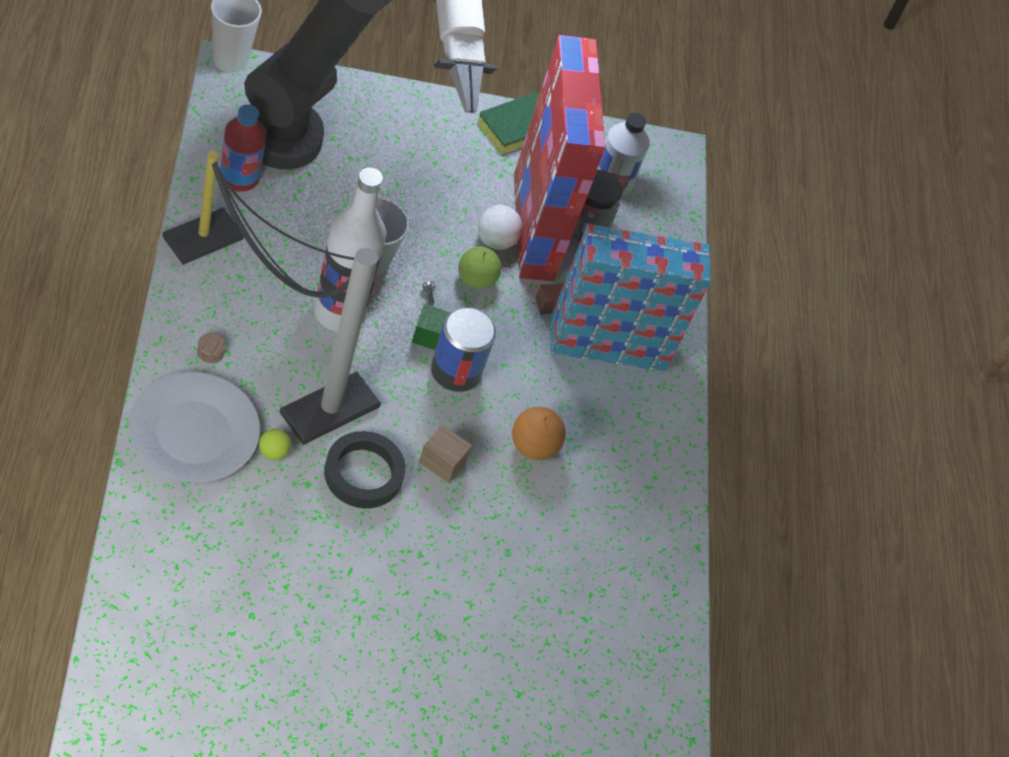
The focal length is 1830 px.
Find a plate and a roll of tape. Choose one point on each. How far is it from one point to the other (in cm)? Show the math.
Plate: pixel (193, 427), depth ≈ 247.2 cm
Roll of tape: pixel (372, 446), depth ≈ 250.2 cm
Difference in the image plane ≈ 24.2 cm
Depth difference = 250.2 - 247.2 = 3.0 cm
Distance = √(difference in the image plane² + depth difference²) = √(24.2² + 3.0²) = 24.4 cm
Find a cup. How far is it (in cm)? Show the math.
Location: (234, 32)
Edges: (213, 36), (254, 36)
Size in pixels = 254 - 213 = 41 px
Real size ≈ 6.3 cm
Distance = focal length · real size / size in pixels = 1830 · 6.3 / 41 = 281.2 cm
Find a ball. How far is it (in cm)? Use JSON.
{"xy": [275, 445], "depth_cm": 244.2}
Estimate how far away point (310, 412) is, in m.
2.511
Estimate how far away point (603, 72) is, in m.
3.947
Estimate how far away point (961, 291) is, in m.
3.808
